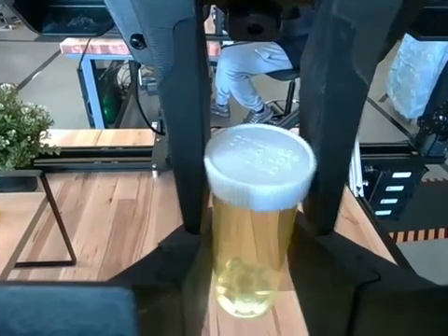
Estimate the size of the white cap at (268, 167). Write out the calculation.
Actual span ≈ 2.8 cm
Opposite edges: (205, 167), (315, 167)
Apparent span = 315 − 205 = 110 px
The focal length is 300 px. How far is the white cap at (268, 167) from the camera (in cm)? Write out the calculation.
Depth = focal length × actual span / apparent span = 300 × 2.8 / 110 = 7.6 cm
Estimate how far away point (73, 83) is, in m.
3.075
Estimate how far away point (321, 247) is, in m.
0.074
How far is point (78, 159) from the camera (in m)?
0.663
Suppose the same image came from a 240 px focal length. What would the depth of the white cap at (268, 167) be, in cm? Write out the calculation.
Depth = focal length × actual span / apparent span = 240 × 2.8 / 110 = 6.1 cm
